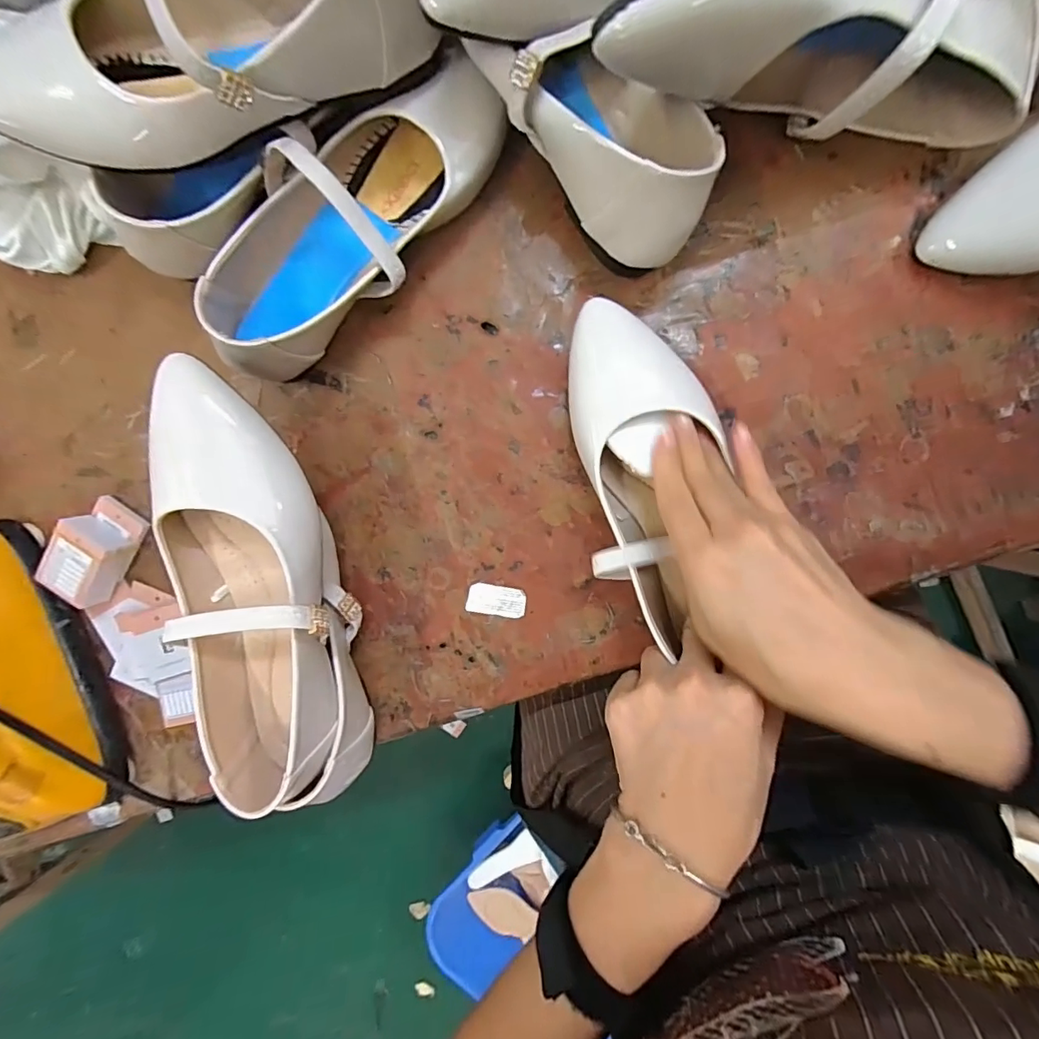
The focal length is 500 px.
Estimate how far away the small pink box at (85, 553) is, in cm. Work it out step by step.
Edges: (117, 499), (65, 602)
Physical size ≈ 8.0 cm
Apparent size = √((117 − 65)² + (602 − 499)²) = 115 px
Distance = focal length × physical size / apparent size = 500 × 8.0 / 115 = 34.8 cm
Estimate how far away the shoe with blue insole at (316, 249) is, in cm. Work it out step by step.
Edges: (206, 332), (486, 80)
Physical size ≈ 22.4 cm
Apparent size = √((486 − 206)² + (332 − 80)²) = 377 px
Distance = focal length × physical size / apparent size = 500 × 22.4 / 377 = 29.7 cm
